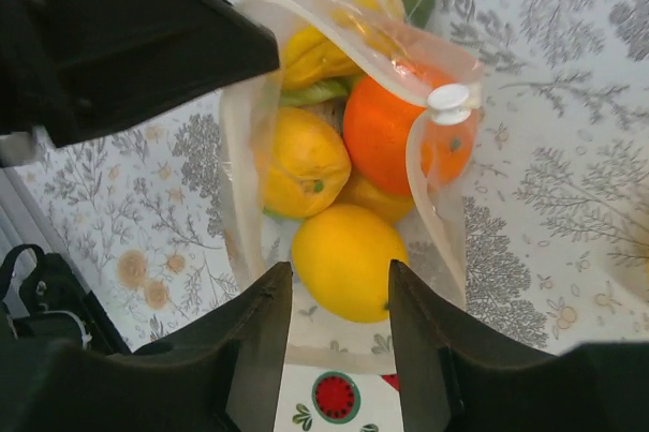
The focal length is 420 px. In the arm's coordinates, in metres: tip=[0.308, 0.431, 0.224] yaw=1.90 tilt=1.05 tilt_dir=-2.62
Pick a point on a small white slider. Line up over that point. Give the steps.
Small white slider: at (450, 100)
Spot straight below the gripper: (424, 275)
Error right in the picture ≈ 0.039 m
Error up in the picture ≈ 0.064 m
Picture right, in the arm's axes = (cos(yaw), sin(yaw)) = (cos(1.90), sin(1.90)) = (-0.323, 0.946)
Picture up, in the arm's axes = (-sin(yaw), cos(yaw)) = (-0.946, -0.323)
Move = error right × picture right + error up × picture up = 0.039 × (-0.323, 0.946) + 0.064 × (-0.946, -0.323) = (-0.073, 0.016) m
New position = tip + move = (0.308, 0.431) + (-0.073, 0.016) = (0.235, 0.447) m
Length of the move = √((-0.073)² + 0.016²) = 0.075 m
Lined up to begin with (within 0.02 m)? 0.075 ≥ 0.02, so no
